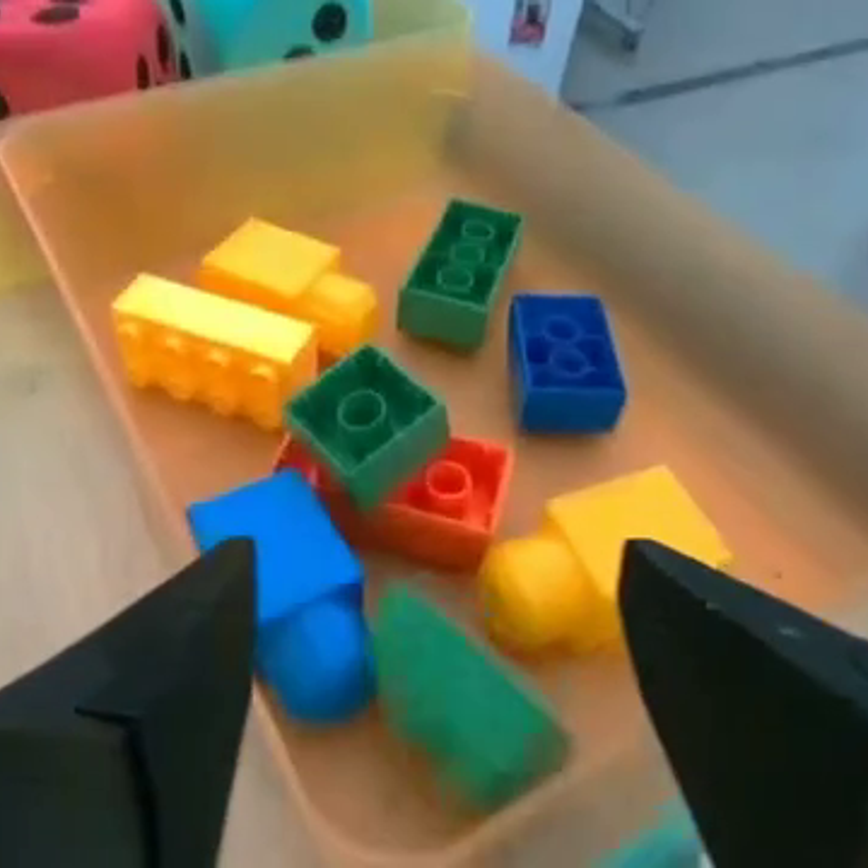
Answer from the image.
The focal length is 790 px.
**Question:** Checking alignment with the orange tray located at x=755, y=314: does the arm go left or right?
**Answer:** right

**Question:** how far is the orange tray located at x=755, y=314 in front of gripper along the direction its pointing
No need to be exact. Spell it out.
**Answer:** fourteen centimetres

